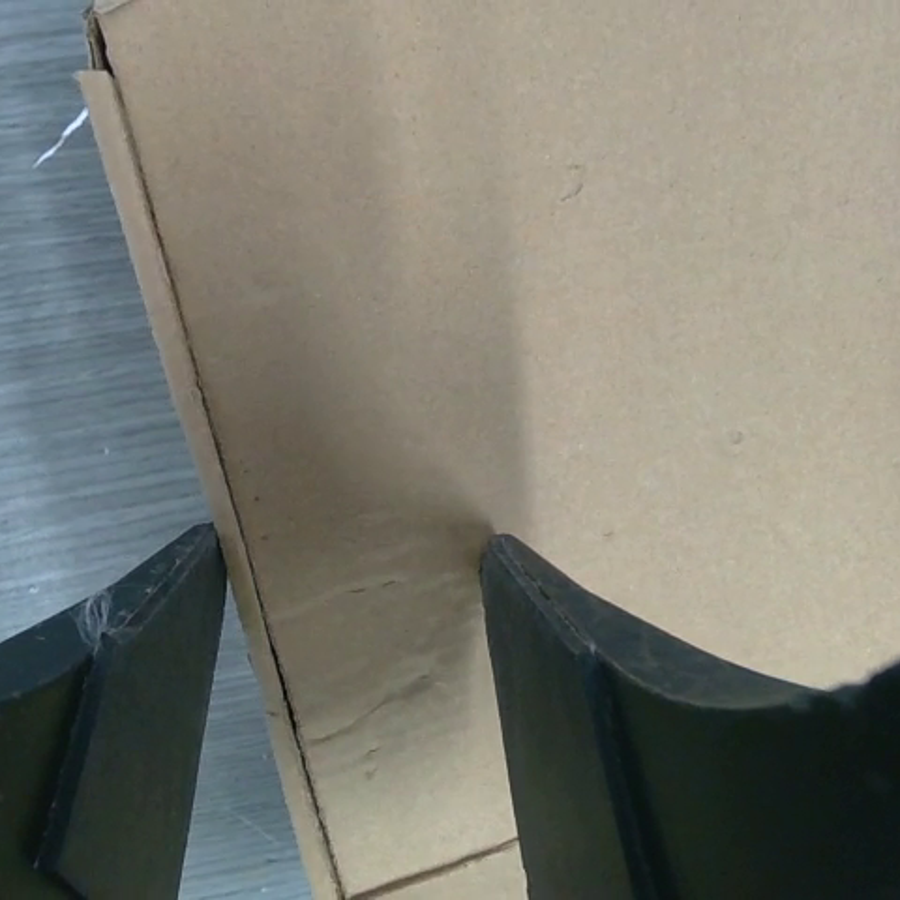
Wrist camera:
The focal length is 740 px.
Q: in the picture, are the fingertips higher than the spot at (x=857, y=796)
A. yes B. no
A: A
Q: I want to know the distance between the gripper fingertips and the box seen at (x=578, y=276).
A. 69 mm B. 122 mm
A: A
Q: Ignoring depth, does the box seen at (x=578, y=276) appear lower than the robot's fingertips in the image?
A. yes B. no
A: B
